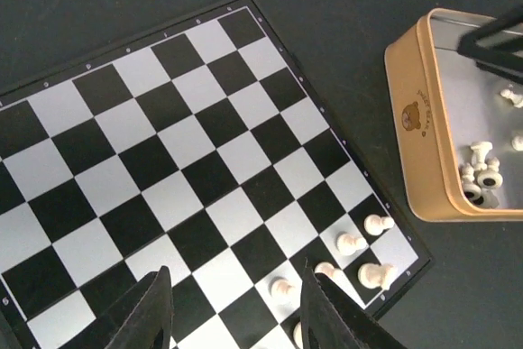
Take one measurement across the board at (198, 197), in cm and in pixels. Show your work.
Physical span ≈ 27.0 cm
Edge pixels: (1, 309), (335, 120)
Apparent span = sqrt((335 - 1)^2 + (309 - 120)^2) = 384 px
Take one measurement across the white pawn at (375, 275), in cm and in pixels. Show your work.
Physical span ≈ 2.9 cm
Edge pixels: (358, 275), (396, 277)
Apparent span = sqrt((396 - 358)^2 + (277 - 275)^2) = 38 px
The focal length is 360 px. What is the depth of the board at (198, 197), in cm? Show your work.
Depth = focal length * physical span / apparent span = 360 * 27.0 / 384 = 25.3 cm
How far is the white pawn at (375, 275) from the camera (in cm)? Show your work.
Depth = focal length * physical span / apparent span = 360 * 2.9 / 38 = 27.5 cm
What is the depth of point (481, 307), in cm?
30.8
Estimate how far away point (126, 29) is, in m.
0.286
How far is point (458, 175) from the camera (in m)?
0.266
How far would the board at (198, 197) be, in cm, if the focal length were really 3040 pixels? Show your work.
Depth = focal length * physical span / apparent span = 3040 * 27.0 / 384 = 213.8 cm
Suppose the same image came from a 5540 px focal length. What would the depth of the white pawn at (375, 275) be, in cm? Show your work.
Depth = focal length * physical span / apparent span = 5540 * 2.9 / 38 = 422.8 cm
